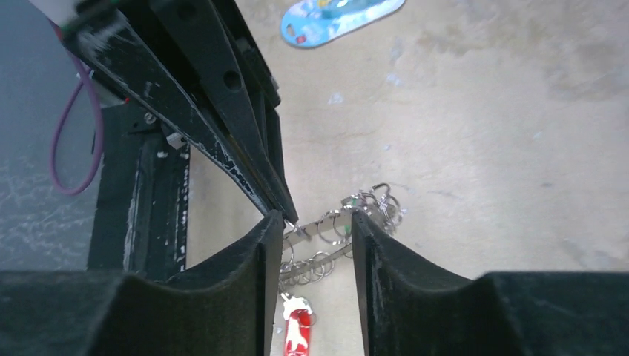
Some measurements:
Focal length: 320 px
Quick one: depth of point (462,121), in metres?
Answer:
About 0.341 m.
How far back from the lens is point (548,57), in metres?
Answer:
About 0.350 m.
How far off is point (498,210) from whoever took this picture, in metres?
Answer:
About 0.305 m.
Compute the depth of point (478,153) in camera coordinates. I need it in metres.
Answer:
About 0.326 m.
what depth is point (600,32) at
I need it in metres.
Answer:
About 0.351 m.
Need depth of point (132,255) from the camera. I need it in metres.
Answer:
About 0.341 m.
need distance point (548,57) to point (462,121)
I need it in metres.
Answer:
About 0.124 m.
